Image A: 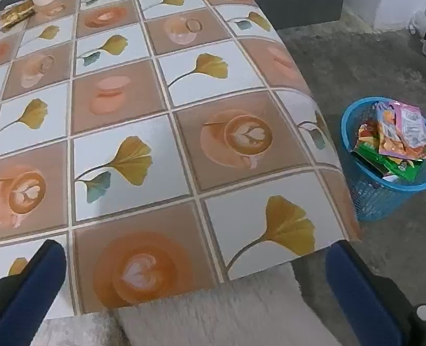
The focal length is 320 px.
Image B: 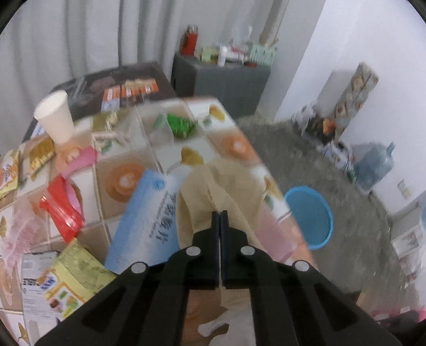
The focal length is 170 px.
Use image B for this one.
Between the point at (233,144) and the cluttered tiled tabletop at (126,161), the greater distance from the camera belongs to the point at (233,144).
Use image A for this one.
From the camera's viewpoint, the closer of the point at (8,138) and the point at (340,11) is the point at (8,138).
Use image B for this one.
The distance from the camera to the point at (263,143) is 1061 millimetres.
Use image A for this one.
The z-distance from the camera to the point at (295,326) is 206 millimetres.
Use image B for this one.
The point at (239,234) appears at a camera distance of 94 millimetres.
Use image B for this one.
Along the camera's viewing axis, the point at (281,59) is 956 millimetres out.
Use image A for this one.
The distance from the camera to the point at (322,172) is 244 millimetres.
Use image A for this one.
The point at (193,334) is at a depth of 203 millimetres.
